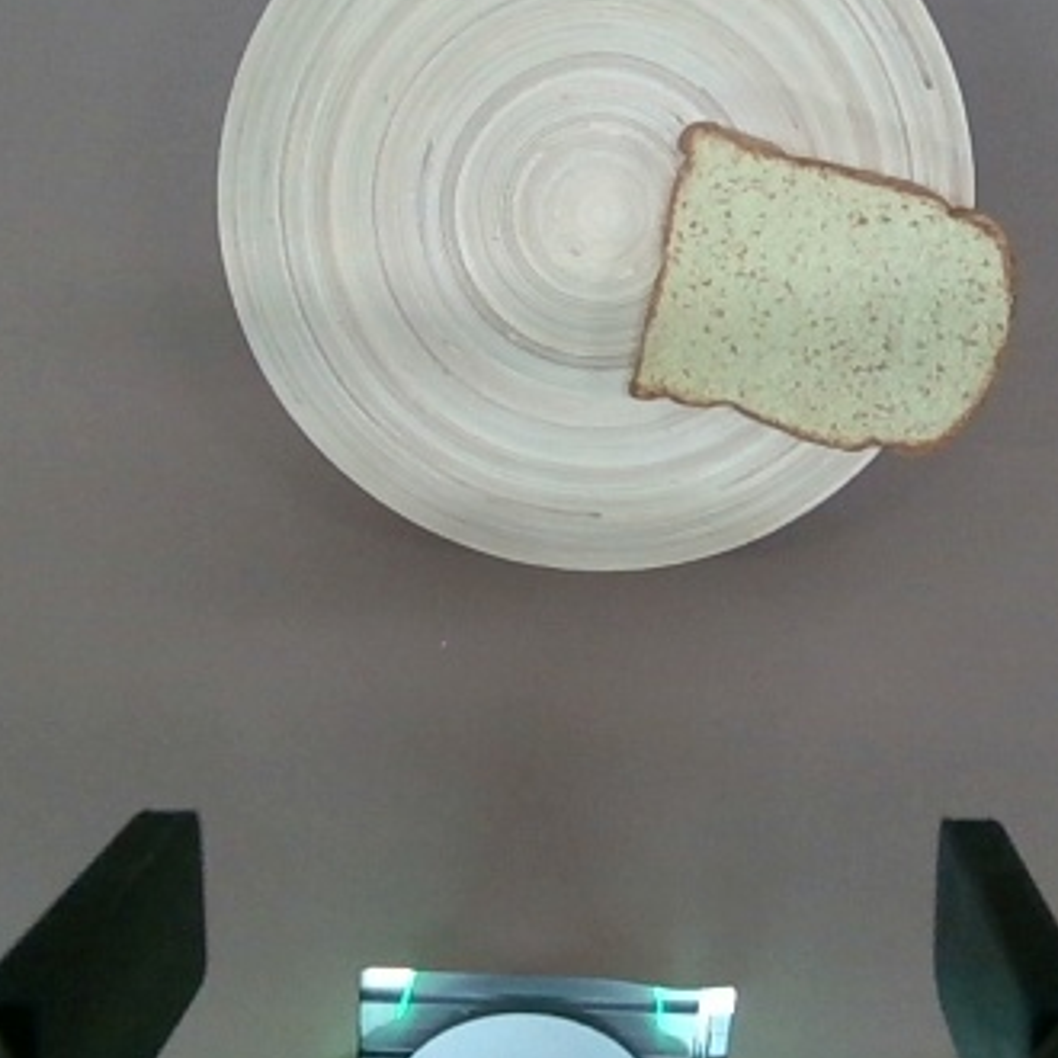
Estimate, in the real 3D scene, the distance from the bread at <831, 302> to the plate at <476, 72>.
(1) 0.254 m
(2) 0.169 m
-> (2) 0.169 m
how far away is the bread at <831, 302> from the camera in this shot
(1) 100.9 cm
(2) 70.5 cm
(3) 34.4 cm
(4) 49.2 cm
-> (4) 49.2 cm
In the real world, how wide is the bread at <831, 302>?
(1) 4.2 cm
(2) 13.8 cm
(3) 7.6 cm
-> (2) 13.8 cm
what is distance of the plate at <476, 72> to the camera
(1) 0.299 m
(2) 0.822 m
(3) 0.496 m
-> (3) 0.496 m
